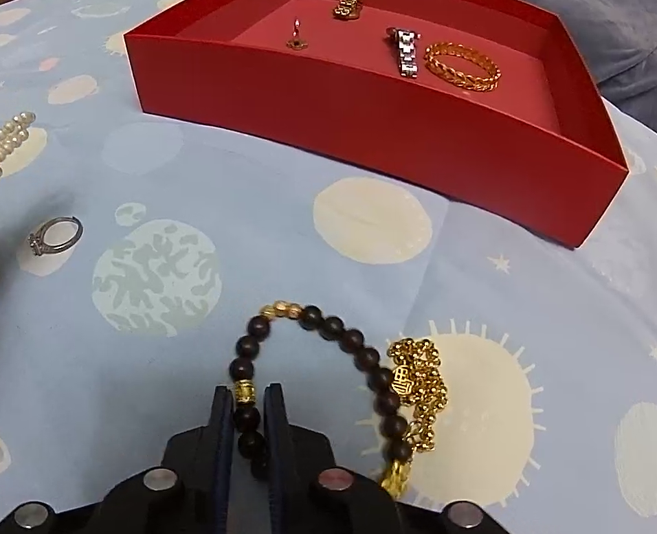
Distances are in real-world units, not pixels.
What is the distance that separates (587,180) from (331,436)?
0.139m

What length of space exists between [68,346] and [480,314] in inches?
5.89

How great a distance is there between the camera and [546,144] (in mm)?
146

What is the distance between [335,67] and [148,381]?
0.442 feet

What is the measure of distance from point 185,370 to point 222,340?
0.016 m

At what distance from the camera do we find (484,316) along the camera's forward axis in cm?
15.2

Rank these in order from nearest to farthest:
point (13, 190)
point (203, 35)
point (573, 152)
point (573, 152), point (13, 190), point (203, 35)

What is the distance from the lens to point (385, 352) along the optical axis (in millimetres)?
138

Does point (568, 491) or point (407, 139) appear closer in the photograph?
point (568, 491)

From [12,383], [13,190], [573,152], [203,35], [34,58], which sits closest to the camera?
[12,383]

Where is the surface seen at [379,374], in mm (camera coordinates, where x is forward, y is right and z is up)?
(133, 17, -34)

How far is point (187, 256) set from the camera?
5.97 inches

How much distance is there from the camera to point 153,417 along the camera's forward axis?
0.115m

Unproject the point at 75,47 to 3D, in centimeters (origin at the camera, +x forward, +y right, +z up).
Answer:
(26.2, -19.3, 18.2)

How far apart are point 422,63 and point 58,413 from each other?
29.2cm

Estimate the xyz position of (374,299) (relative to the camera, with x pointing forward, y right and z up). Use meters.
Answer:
(0.150, 0.016, -0.012)

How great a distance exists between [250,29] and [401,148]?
18.9 cm

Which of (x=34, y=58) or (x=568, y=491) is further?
(x=34, y=58)

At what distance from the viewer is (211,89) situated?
182 millimetres

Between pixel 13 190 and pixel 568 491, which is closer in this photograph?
pixel 568 491

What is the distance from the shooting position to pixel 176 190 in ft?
0.563

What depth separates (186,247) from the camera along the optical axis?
154mm

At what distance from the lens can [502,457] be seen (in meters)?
0.121
